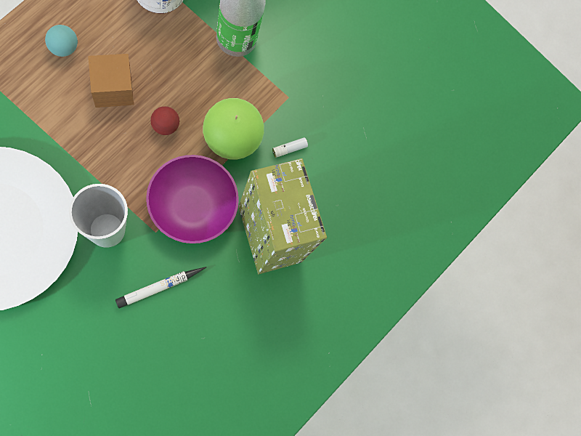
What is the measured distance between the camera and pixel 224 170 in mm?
956

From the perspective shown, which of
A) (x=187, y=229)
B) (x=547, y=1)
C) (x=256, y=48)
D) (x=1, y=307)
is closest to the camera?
(x=1, y=307)

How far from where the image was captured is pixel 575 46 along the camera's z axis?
2219 millimetres

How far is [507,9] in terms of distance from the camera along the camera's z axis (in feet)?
7.249

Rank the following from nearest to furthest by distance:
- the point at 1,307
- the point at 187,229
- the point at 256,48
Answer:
the point at 1,307 < the point at 187,229 < the point at 256,48

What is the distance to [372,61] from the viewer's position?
3.500 ft

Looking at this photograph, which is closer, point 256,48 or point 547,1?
point 256,48

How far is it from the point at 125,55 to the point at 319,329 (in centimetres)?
45.5

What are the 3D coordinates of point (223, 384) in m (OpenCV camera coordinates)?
(-0.088, 0.218, 0.924)

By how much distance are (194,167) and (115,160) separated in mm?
110

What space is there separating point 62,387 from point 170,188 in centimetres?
29.3

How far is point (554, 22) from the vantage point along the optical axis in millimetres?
2226

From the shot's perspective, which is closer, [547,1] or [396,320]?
[396,320]

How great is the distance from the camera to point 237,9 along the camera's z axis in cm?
92.0

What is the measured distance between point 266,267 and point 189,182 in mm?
168

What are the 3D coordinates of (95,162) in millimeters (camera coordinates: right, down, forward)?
(-267, -76, 964)

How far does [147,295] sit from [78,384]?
141 millimetres

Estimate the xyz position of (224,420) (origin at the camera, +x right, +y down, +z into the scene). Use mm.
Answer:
(-86, 263, 914)

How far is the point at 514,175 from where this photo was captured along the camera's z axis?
1.060 meters

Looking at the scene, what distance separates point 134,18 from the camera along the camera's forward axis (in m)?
1.021

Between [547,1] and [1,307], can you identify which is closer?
[1,307]

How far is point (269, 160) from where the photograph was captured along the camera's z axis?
1.005 m

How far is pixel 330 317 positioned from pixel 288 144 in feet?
0.817
